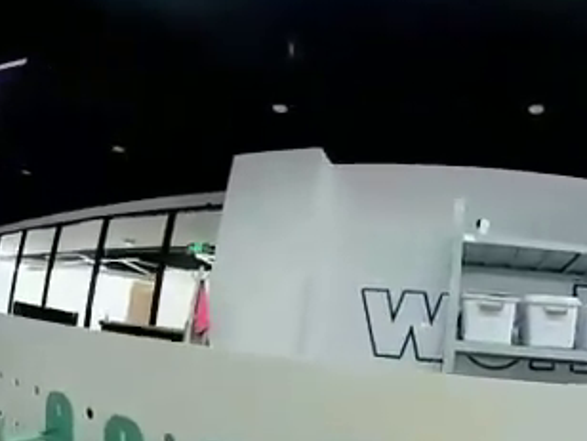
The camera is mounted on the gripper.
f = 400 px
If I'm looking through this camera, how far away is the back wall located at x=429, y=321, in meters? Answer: 2.387 meters.
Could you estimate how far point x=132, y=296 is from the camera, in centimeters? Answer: 389.8 centimeters.
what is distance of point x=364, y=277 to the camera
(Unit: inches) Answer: 103.7 inches.
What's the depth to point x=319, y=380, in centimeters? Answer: 12.5 centimeters.
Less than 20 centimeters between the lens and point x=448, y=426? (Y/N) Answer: Y.
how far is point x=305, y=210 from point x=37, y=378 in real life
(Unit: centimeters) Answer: 266.3 centimeters.
